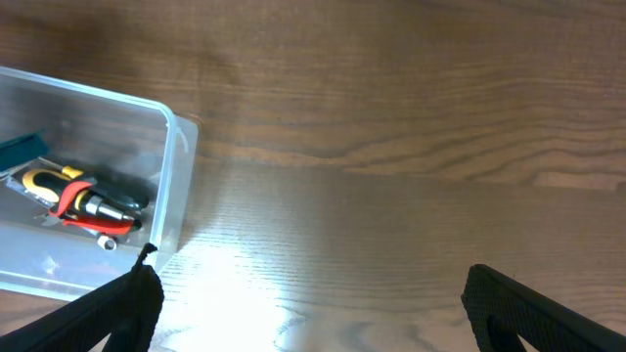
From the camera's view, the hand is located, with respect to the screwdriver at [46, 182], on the right.
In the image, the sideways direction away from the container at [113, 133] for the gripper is right.
